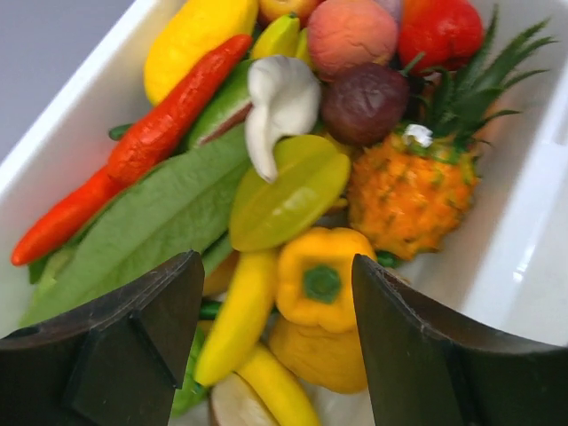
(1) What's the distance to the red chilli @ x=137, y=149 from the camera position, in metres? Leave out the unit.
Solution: 0.277
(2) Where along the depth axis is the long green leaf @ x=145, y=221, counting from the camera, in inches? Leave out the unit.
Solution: 10.2
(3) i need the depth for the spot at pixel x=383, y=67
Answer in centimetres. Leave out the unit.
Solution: 27.1
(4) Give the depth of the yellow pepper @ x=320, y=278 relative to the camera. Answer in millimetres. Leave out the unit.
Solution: 258
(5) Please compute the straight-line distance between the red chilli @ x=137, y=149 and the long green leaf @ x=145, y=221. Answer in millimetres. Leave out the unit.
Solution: 55
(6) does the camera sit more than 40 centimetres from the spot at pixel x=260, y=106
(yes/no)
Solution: no
